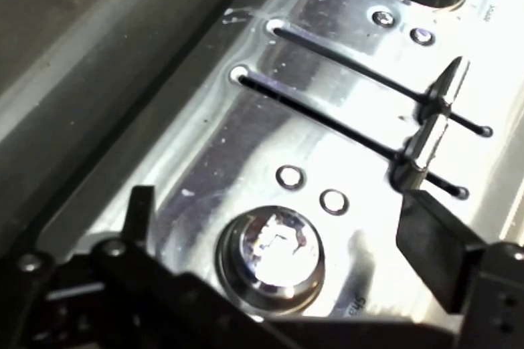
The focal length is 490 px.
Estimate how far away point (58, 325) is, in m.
0.11
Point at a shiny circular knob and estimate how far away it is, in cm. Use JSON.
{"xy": [268, 249], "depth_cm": 17.9}
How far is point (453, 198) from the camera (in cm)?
20.0
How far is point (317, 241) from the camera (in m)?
0.18
